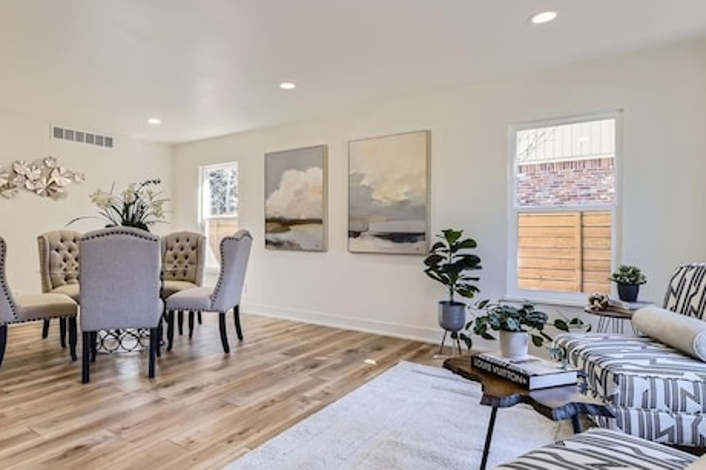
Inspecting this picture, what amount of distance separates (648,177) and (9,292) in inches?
189

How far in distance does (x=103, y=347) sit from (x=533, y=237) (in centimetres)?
392

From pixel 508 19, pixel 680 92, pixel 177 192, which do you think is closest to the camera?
pixel 508 19

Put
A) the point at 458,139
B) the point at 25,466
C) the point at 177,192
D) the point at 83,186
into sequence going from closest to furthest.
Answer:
the point at 25,466 → the point at 458,139 → the point at 83,186 → the point at 177,192

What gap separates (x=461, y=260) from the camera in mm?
3969

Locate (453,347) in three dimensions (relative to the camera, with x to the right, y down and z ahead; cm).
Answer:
(88, 102, 411)

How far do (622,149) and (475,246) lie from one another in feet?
4.22

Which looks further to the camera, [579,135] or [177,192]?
[177,192]

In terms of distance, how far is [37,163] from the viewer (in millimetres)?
4690

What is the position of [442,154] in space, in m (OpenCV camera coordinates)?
(0.83, -0.77, 4.34)

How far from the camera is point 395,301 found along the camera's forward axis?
4596 millimetres

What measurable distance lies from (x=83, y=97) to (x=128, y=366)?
8.94ft

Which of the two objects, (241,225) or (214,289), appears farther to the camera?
(241,225)

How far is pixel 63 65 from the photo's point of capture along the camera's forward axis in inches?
129

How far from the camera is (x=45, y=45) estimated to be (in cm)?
290

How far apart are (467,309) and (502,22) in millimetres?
2386

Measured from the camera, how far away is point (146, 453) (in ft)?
6.46

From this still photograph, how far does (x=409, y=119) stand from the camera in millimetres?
4512

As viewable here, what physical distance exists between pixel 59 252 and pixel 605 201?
4.93 m

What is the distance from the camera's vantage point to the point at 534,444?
2284mm

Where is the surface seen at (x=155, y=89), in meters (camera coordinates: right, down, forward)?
(-1.88, -1.38, 3.94)

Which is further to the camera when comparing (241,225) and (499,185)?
(241,225)

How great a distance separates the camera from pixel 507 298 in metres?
3.99
